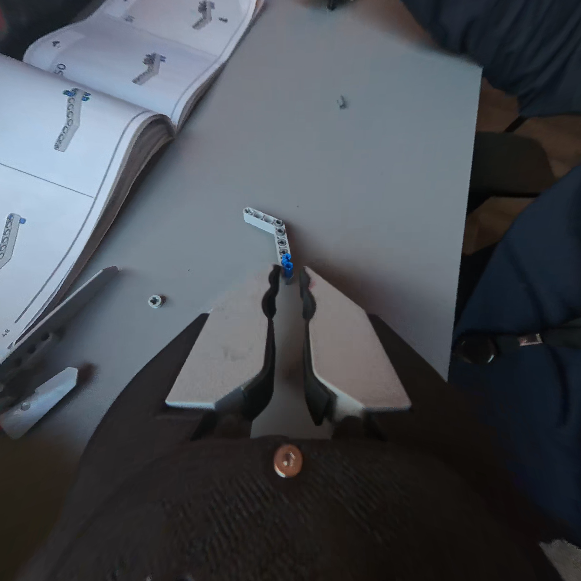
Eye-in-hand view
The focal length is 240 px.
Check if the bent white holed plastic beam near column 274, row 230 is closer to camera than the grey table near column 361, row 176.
yes

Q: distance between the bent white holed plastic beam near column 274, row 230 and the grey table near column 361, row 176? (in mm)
91

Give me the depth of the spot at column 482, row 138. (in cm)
32.8

